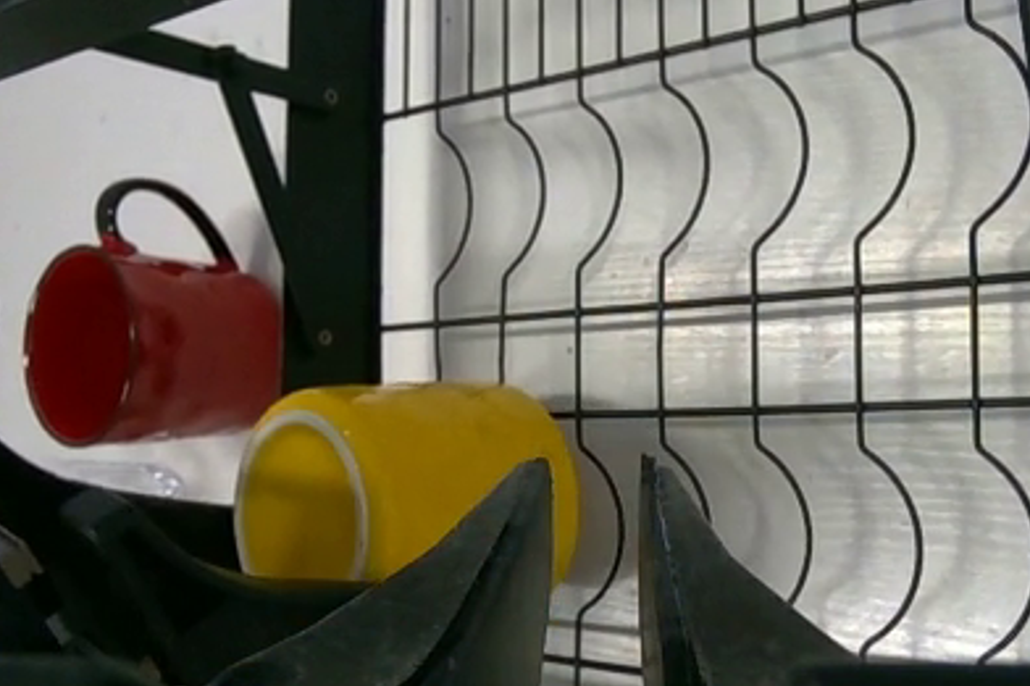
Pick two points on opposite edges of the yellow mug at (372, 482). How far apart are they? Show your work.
True size ≈ 11.2 cm
Edge pixels: (240, 481), (576, 484)
Apparent size = √((576 - 240)² + (484 - 481)²) = 336 px
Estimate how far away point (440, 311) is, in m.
0.450
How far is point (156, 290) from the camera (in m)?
0.447
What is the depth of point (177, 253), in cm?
55.3
